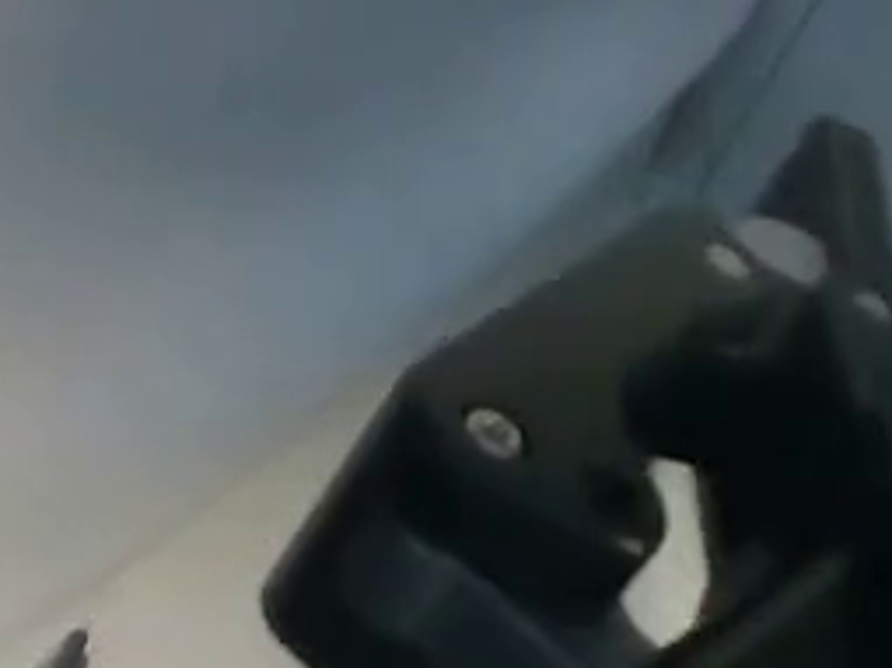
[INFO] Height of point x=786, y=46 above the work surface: 0.8 inches
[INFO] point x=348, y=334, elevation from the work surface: 0.6 inches
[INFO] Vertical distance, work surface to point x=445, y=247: 0.7 inches
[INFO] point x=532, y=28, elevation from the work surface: 0.0 inches
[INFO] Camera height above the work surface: 13.9 inches
